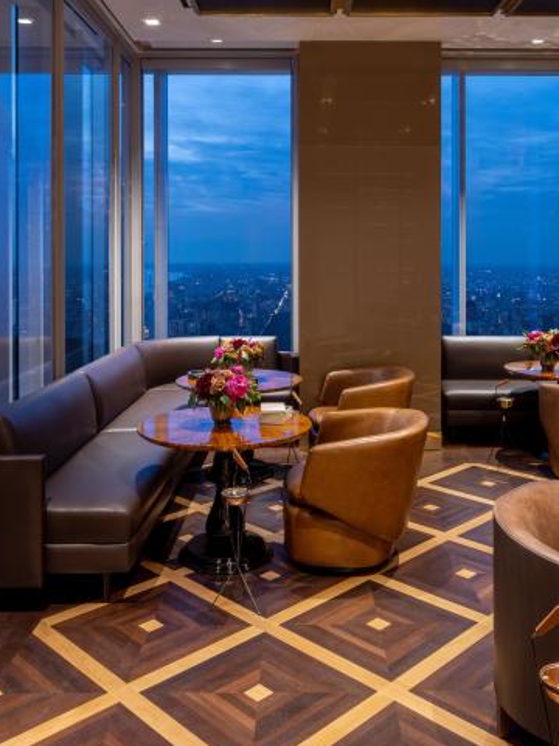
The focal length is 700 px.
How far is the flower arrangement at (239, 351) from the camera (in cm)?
452.7
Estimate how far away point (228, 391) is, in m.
3.467
